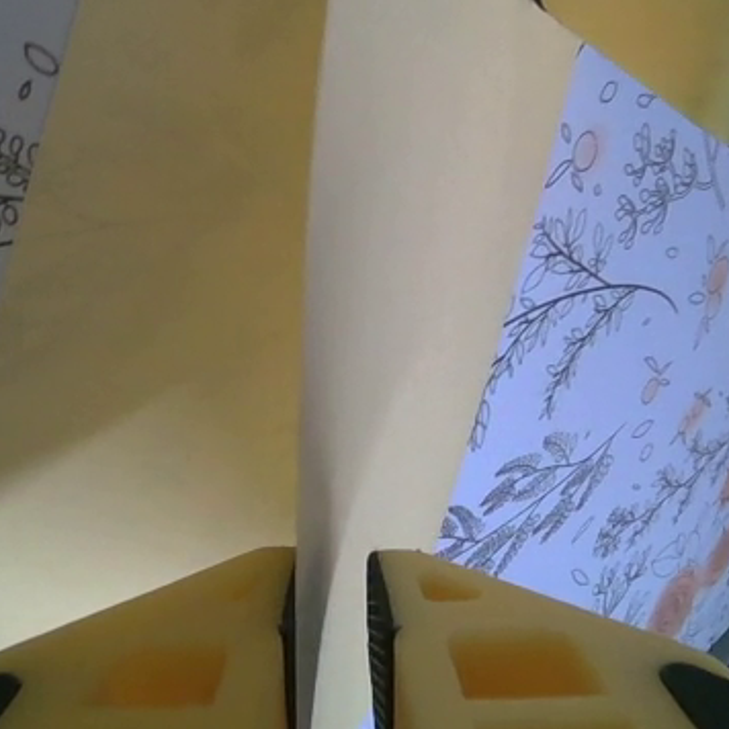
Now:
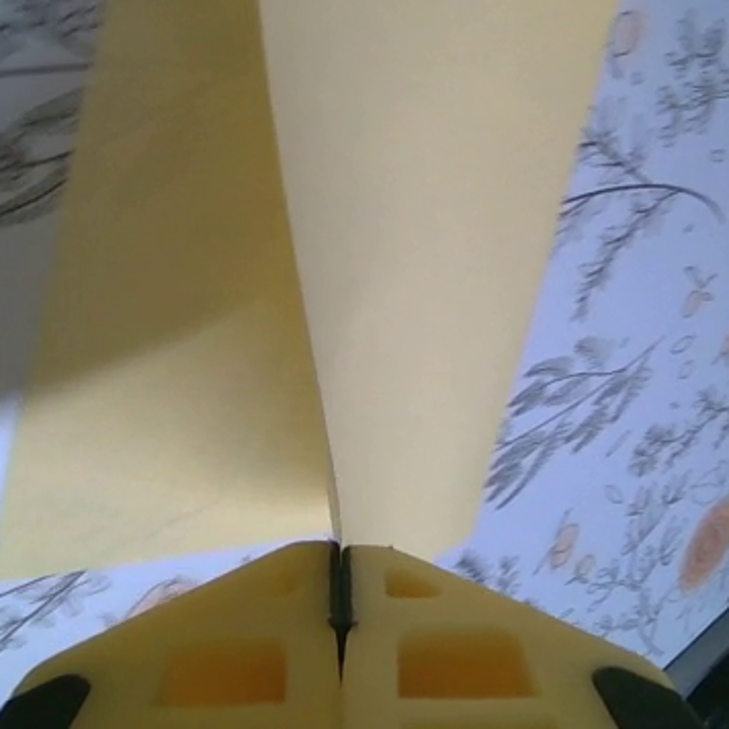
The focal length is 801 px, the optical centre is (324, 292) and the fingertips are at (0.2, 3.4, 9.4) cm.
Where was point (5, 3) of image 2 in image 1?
[4, 179]
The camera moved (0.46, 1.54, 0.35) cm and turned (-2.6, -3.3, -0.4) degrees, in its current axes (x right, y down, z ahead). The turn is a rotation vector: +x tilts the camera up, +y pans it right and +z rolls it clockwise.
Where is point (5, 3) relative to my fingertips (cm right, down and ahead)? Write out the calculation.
Same point in image 1: (4, 179)
Lens distortion: small
Corrected for the turn = (4, 179) rotated by (2.6, 3.3, 0.4) degrees = (55, 142)
Shift in y = 142 − 3 = 139 px
Pixels from centre = 142 − 292 = -150 px
Depth = (focal length × move down − pixels from centre × move ahead) / shift = (801 × 1.54 − (-150) × 0.35) / 139 = (1233.54 − (-52.5)) / 139 = 1286.04 / 139 = 9.3 cm
Right of the camera = (x − centre x) × depth / focal length = (5 − 324) × 9.3 / 801 = -3.7 cm
Down from the camera = (y − centre y) × depth / focal length = (3 − 292) × 9.3 / 801 = -3.4 cm
Offset = (right, down, depth) − fingertips = (-3.7, -3.4, 9.3) − (0.2, 3.4, 9.4) = (-3.9, -6.8, -0.1) cm
Would the fingertips close on that exact spot? no
